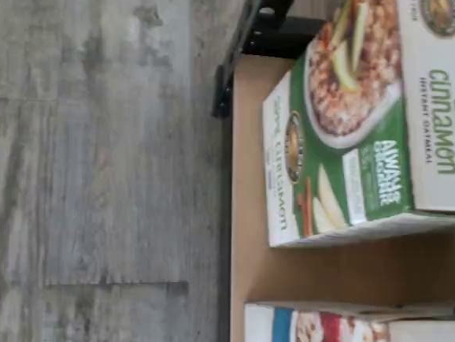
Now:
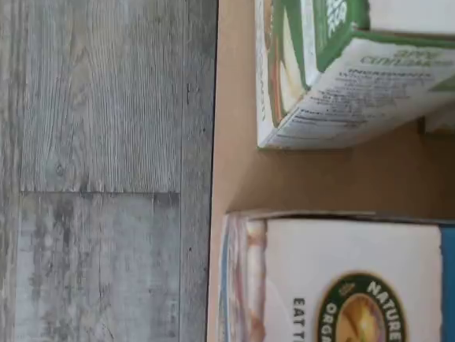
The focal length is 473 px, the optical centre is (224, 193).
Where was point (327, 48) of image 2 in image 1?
[379, 210]
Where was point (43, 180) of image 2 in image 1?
[66, 274]
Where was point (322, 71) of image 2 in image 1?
[370, 220]
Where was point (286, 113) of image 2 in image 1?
[319, 232]
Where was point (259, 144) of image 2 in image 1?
[272, 245]
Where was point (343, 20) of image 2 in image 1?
[397, 202]
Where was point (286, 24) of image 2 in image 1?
[323, 176]
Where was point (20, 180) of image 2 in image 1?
[44, 275]
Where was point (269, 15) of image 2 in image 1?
[296, 159]
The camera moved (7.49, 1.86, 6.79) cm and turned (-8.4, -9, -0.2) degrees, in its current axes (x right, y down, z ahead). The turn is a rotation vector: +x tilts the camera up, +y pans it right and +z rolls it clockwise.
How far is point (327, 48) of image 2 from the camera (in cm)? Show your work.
Same point in image 1: (379, 210)
Lens distortion: small
Without the rotation = (379, 210) rotated by (8.4, 9, 0.2) degrees = (468, 140)
Disparity in x = 468 − 327 = 141 px
Pixels from centre = 468 − 224 = 244 px
Depth = (focal length × move right − pixels from centre × move ahead) / disparity = (473 × 7.49 − 244 × 6.79) / 141 = (3542.77 − 1656.76) / 141 = 1886.01 / 141 = 13.4 cm
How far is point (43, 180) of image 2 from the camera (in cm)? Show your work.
Same point in image 1: (66, 274)
Lens distortion: small
Without the rotation = (66, 274) rotated by (8.4, 9, 0.2) degrees = (147, 202)
Disparity in x = 147 − 43 = 104 px
Pixels from centre = 147 − 224 = -77 px
Depth = (focal length × move right − pixels from centre × move ahead) / disparity = (473 × 7.49 − (-77) × 6.79) / 104 = (3542.77 − (-522.83)) / 104 = 4065.6 / 104 = 39.1 cm
